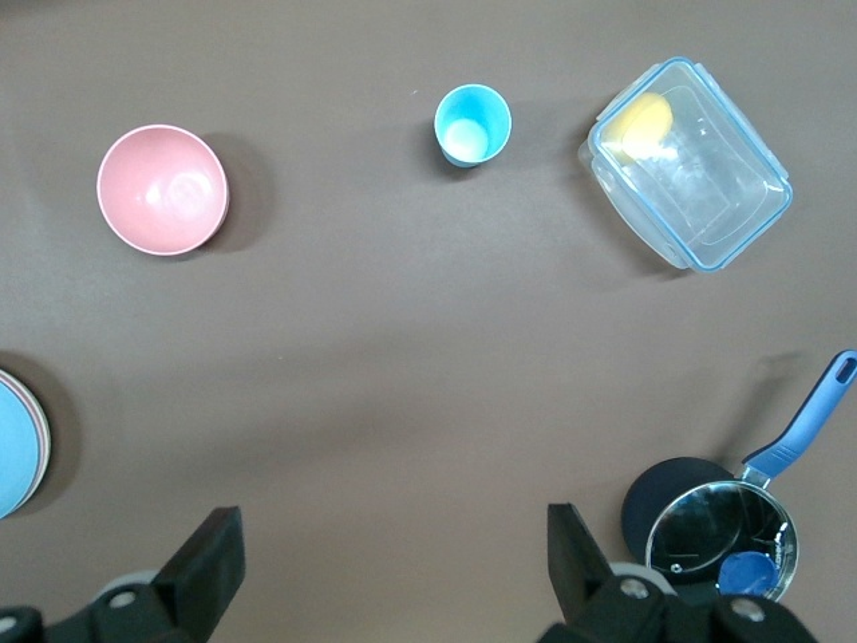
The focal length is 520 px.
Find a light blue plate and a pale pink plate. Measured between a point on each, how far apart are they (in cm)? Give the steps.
Light blue plate: pixel (19, 434), depth ≈ 59.1 cm
Pale pink plate: pixel (162, 180), depth ≈ 57.1 cm
Difference across the image ≈ 33.7 cm
Depth difference = 59.1 − 57.1 = 2.0 cm
Total distance = √(difference across the image² + depth difference²) = √(33.7² + 2.0²) = 33.8 cm
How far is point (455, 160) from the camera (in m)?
0.55
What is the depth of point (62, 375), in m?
0.61
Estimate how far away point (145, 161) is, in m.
0.56
